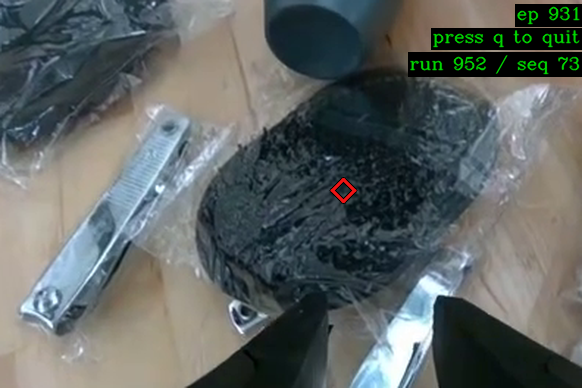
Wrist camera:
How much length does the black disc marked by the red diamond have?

About 92 mm

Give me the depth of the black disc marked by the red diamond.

About 128 mm

